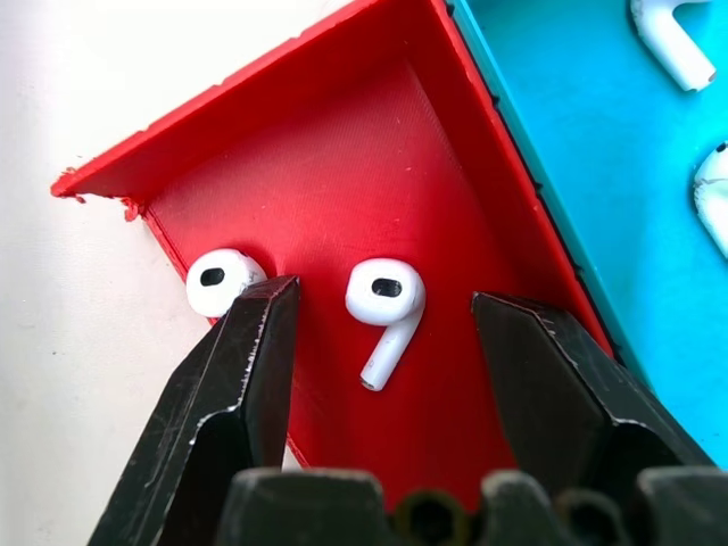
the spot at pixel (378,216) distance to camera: 0.10m.
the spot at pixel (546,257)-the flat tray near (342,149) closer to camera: The spot at pixel (546,257).
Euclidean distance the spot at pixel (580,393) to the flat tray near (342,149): 0.07m.
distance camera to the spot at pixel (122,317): 0.11m.
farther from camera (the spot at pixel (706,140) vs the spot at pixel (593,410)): The spot at pixel (706,140).
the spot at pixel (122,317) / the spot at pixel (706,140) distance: 0.14m.
